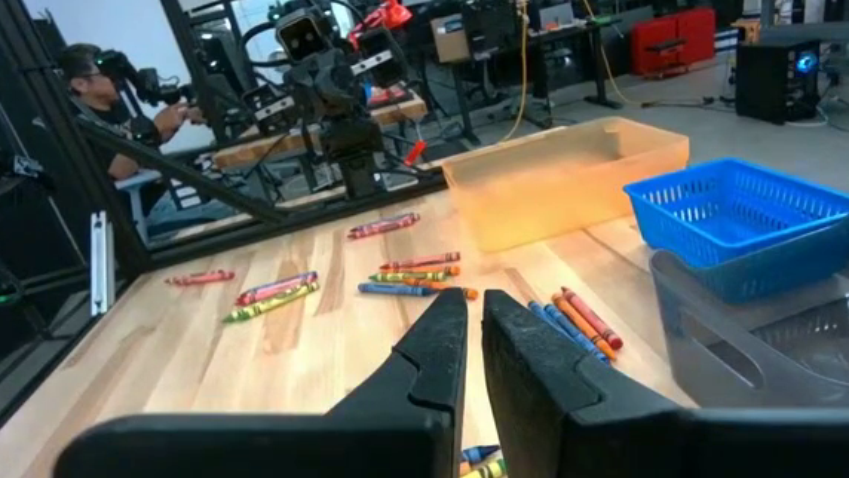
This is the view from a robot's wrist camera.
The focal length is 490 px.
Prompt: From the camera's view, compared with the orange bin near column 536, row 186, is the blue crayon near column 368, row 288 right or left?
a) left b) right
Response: a

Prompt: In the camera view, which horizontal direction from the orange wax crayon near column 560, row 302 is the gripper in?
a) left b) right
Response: a

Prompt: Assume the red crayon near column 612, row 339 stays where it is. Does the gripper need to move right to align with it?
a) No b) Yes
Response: b

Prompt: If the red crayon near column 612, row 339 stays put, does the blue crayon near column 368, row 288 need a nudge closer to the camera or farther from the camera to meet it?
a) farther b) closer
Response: b

